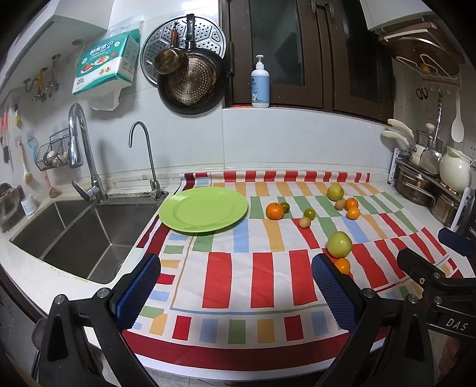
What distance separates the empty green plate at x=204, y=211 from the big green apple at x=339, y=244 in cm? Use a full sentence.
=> The empty green plate at x=204, y=211 and the big green apple at x=339, y=244 sit about 31.7 cm from each other.
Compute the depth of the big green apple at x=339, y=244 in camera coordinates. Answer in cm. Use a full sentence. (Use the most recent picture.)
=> The camera sees the big green apple at x=339, y=244 at a depth of 28.1 cm.
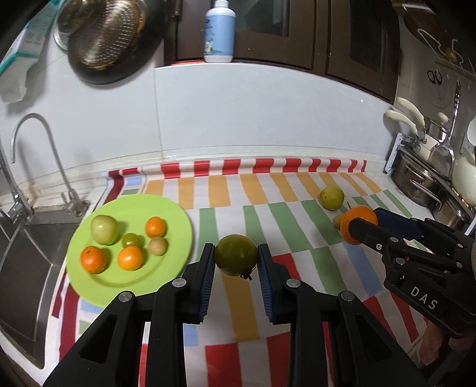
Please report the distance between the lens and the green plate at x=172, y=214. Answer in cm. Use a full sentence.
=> Looking through the camera, the green plate at x=172, y=214 is about 28.7 cm away.
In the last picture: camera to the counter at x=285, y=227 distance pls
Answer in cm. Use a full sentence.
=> From where the picture was taken, the counter at x=285, y=227 is about 29.6 cm away.
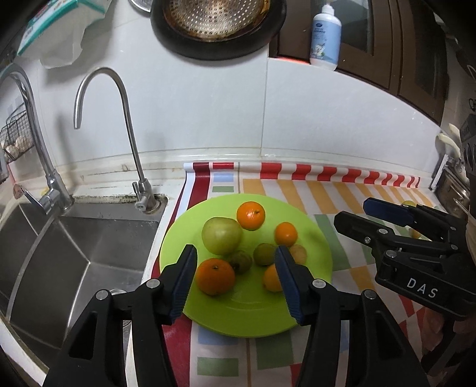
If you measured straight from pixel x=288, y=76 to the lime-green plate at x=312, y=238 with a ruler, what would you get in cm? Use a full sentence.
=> In the real scene, pixel x=288, y=76 and the lime-green plate at x=312, y=238 are separated by 28.3 cm, point to point.
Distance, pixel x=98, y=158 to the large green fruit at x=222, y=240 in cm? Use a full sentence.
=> Pixel x=98, y=158 and the large green fruit at x=222, y=240 sit about 38.7 cm from each other.
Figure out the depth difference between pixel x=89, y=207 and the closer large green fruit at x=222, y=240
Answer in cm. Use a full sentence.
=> In this image, pixel x=89, y=207 is behind the large green fruit at x=222, y=240 by roughly 11.6 cm.
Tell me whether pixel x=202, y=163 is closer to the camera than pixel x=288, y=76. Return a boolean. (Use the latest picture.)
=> False
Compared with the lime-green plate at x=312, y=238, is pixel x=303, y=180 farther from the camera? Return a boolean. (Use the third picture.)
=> True
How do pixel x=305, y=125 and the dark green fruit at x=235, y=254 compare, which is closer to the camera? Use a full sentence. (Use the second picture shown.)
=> Pixel x=305, y=125 and the dark green fruit at x=235, y=254 differ in depth, and the closer of them is the dark green fruit at x=235, y=254.
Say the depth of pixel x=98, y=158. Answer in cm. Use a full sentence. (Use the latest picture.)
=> From the lens, pixel x=98, y=158 is about 35.1 cm away.
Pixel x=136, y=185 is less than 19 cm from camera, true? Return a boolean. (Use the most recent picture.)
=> False
